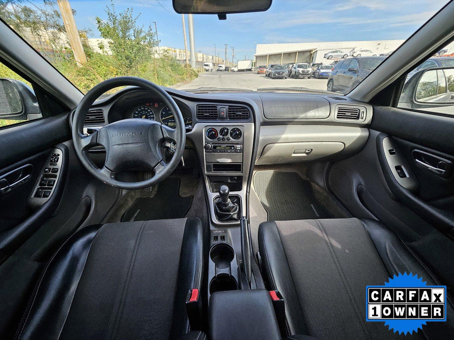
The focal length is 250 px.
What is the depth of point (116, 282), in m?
0.69
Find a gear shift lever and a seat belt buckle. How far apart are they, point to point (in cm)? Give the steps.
Gear shift lever: pixel (226, 206), depth ≈ 101.6 cm
Seat belt buckle: pixel (194, 308), depth ≈ 55.8 cm
Gap across the image ≈ 17.6 cm
Depth gap = 101.6 - 55.8 = 45.8 cm
Total distance = √(gap across the image² + depth gap²) = √(17.6² + 45.8²) = 49.1 cm
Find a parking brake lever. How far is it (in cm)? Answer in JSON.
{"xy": [246, 248], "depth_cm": 84.0}
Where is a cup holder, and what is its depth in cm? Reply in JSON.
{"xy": [223, 283], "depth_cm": 77.4}
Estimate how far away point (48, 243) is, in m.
0.84
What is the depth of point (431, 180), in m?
0.87
